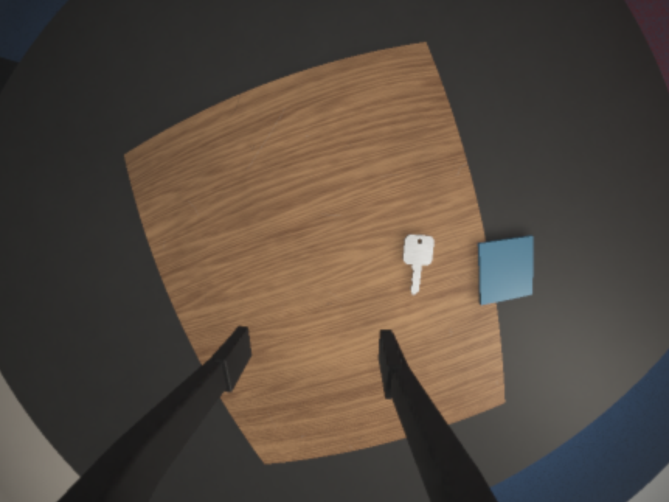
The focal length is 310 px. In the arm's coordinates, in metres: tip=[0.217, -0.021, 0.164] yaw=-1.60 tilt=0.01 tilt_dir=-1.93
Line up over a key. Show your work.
Key: pixel (418, 255)
Spot straight below the gripper: (325, 282)
Offset right in the image ≈ 0.069 m
Offset up in the image ≈ 0.022 m
Image right, in the arm's axes = (cos(yaw), sin(yaw)) = (cos(-1.60), sin(-1.60)) = (-0.029, -1.000)
Image up, in the arm's axes = (-sin(yaw), cos(yaw)) = (1.000, -0.029)
Move = offset right · image right + offset up · image up = 0.069 · (-0.029, -1.000) + 0.022 · (1.000, -0.029) = (0.020, -0.070) m
Goal = tip + move = (0.217, -0.021) + (0.020, -0.070) = (0.237, -0.091) m
Distance to move = √(0.020² + (-0.070)²) = 0.073 m
Lined up before the move (within 0.02 m)? 0.073 ≥ 0.02, so no
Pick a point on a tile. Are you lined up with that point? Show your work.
Tile: pixel (505, 269)
Spot straight below the gripper: (325, 282)
Offset right in the image ≈ 0.145 m
Offset up in the image ≈ 0.011 m
Image right, in the arm's axes = (cos(yaw), sin(yaw)) = (cos(-1.60), sin(-1.60)) = (-0.029, -1.000)
Image up, in the arm's axes = (-sin(yaw), cos(yaw)) = (1.000, -0.029)
Move = offset right · image right + offset up · image up = 0.145 · (-0.029, -1.000) + 0.011 · (1.000, -0.029) = (0.007, -0.145) m
Goal = tip + move = (0.217, -0.021) + (0.007, -0.145) = (0.224, -0.166) m
Distance to move = √(0.007² + (-0.145)²) = 0.145 m
Lined up (within 0.02 m)? 0.145 ≥ 0.02, so no
